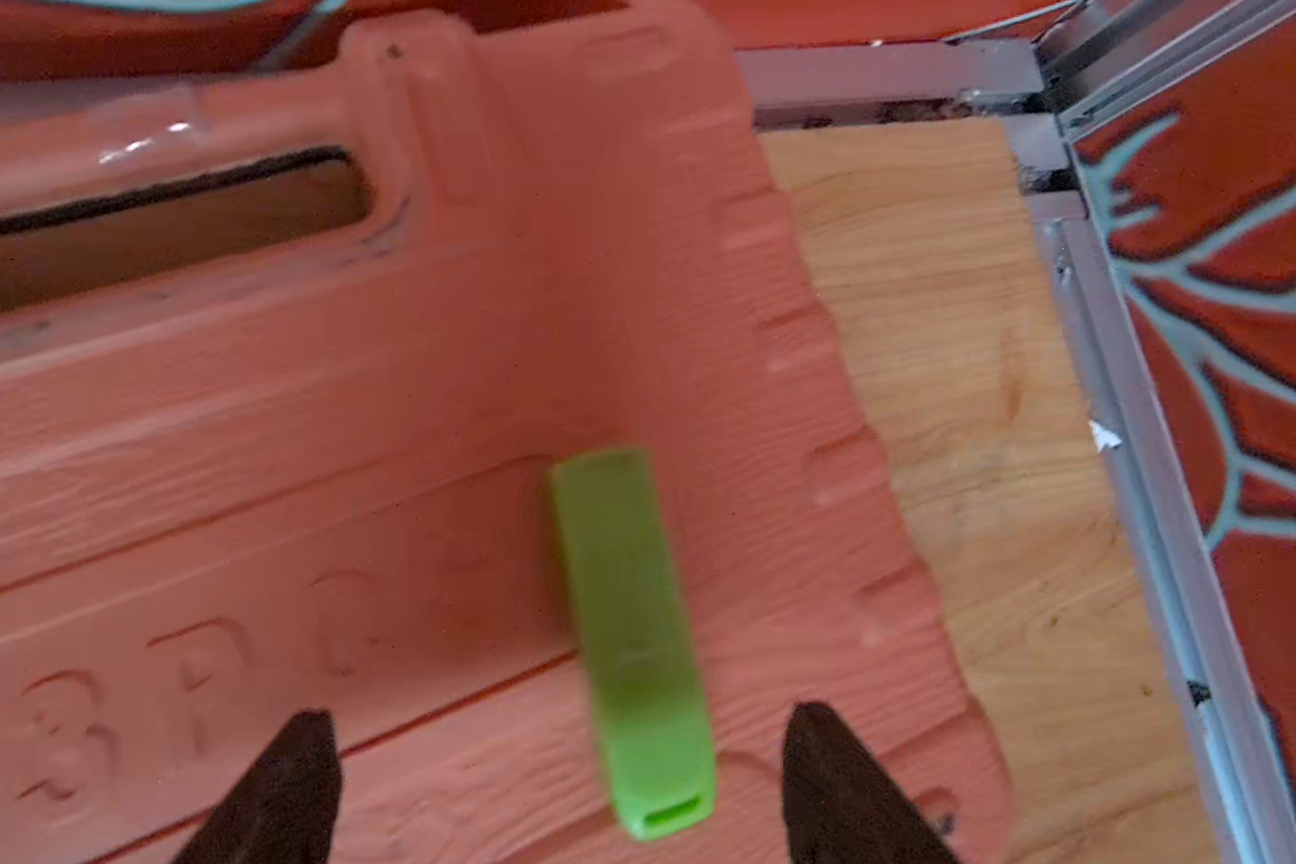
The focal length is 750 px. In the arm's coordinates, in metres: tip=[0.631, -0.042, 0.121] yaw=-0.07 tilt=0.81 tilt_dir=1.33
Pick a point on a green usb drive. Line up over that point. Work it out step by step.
Green usb drive: at (627, 619)
Where the gripper would land: (529, 709)
Offset right in the picture ≈ 0.016 m
Offset up in the picture ≈ 0.013 m
Picture right, in the arm's axes = (cos(yaw), sin(yaw)) = (cos(-0.07), sin(-0.07)) = (0.998, -0.070)
Picture up, in the arm's axes = (-sin(yaw), cos(yaw)) = (0.070, 0.998)
Move = offset right * picture right + offset up * picture up = 0.016 * (0.998, -0.070) + 0.013 * (0.070, 0.998) = (0.017, 0.012) m
Target = tip + move = (0.631, -0.042) + (0.017, 0.012) = (0.648, -0.030) m
Length of the move = sqrt(0.017^2 + 0.012^2) = 0.021 m
Lined up before the move (within 0.02 m)? 0.021 >= 0.02, so no
